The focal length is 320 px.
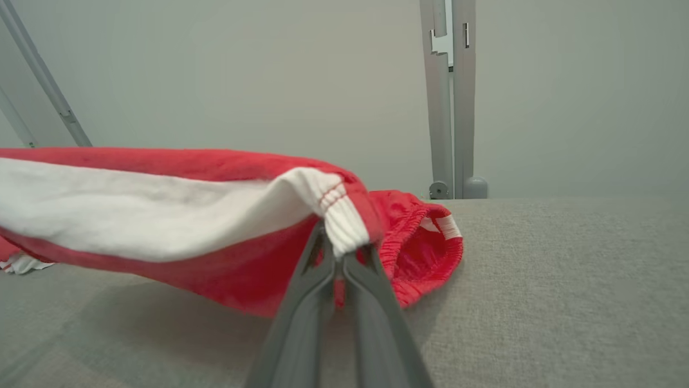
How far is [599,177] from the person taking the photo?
20.97 inches

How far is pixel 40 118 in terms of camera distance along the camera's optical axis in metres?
0.810

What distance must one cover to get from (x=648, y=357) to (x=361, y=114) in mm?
512

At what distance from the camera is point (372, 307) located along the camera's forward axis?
0.070 meters

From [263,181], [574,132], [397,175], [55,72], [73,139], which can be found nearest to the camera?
[263,181]

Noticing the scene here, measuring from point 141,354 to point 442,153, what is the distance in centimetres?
53.9

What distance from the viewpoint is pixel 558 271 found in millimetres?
221

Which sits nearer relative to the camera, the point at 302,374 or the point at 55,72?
the point at 302,374

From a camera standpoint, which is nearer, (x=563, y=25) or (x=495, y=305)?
(x=495, y=305)

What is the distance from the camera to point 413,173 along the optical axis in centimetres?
63.1

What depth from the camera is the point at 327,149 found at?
2.165ft

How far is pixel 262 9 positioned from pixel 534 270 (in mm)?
571

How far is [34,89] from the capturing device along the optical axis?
796mm

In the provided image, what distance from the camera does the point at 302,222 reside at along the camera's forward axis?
107 mm

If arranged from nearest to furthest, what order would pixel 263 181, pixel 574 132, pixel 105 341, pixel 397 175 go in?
pixel 263 181 → pixel 105 341 → pixel 574 132 → pixel 397 175

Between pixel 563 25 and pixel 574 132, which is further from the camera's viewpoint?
pixel 574 132

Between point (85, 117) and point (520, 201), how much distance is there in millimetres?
1072

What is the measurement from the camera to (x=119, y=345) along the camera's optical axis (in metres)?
0.229

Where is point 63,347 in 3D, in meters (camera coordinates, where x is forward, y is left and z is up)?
(0.239, 0.233, -0.127)

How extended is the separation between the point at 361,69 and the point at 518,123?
0.276 metres

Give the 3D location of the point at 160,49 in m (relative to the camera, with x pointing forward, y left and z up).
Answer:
(0.658, 0.394, 0.310)

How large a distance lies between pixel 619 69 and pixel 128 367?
0.660 metres

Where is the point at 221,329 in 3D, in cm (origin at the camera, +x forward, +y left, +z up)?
(22.4, 9.0, -10.0)
